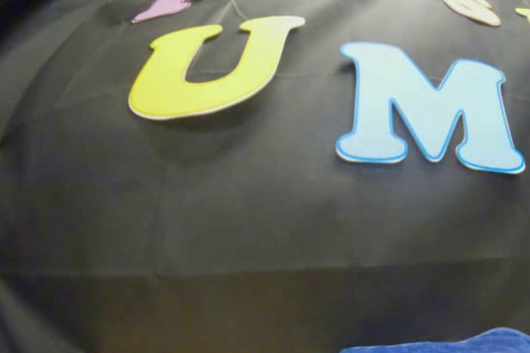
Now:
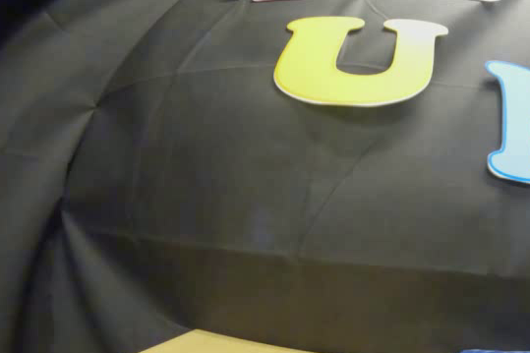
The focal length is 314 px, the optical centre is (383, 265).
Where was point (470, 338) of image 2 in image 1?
[355, 334]
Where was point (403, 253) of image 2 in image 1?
[256, 256]
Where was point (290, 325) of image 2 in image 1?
[169, 343]
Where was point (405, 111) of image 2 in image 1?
[252, 110]
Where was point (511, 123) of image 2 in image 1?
[365, 103]
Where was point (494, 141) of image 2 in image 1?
[345, 124]
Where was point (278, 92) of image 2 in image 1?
[131, 114]
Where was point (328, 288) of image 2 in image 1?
[193, 301]
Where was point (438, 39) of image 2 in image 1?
[292, 32]
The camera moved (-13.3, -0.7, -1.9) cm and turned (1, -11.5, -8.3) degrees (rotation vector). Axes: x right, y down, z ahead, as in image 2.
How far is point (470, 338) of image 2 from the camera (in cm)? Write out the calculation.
Match in image 1: (355, 334)
Lens distortion: too large to triangulate
Estimated depth ≈ 53.5 cm
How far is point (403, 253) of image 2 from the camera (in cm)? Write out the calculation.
Match in image 1: (256, 256)
Lens distortion: too large to triangulate
Estimated depth ≈ 51.5 cm
